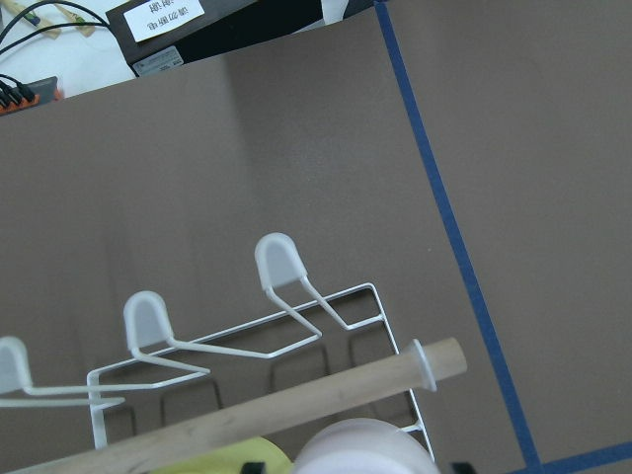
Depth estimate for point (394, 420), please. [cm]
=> Around 32.4 cm.
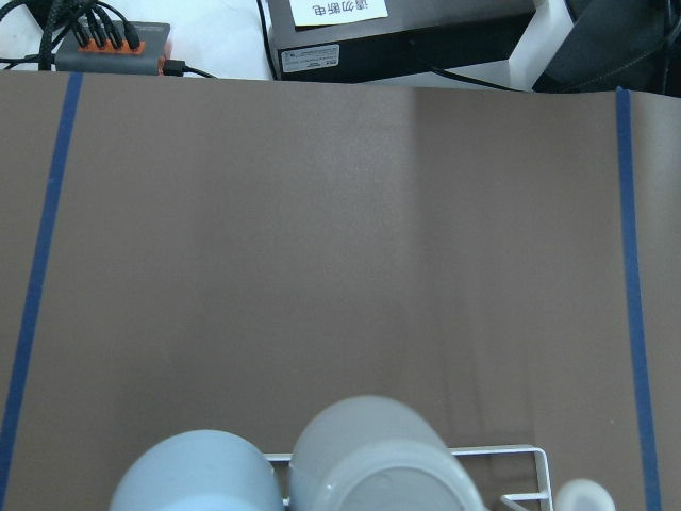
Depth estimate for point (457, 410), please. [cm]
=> Around 31.2 cm.
